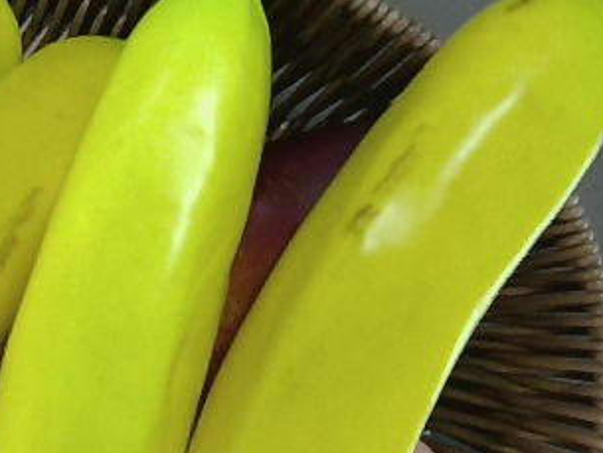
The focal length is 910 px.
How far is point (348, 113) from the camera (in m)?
0.246
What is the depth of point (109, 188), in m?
0.165
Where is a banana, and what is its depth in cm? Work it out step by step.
Pixel: (374, 299)
Endpoints: (288, 253), (465, 340)
Size in the image = √((465 − 288)² + (340 − 253)²) = 197 px
Physical size ≈ 3.4 cm
Depth = focal length × physical size / size in the image = 910 × 3.4 / 197 = 15.7 cm
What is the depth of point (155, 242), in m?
0.162
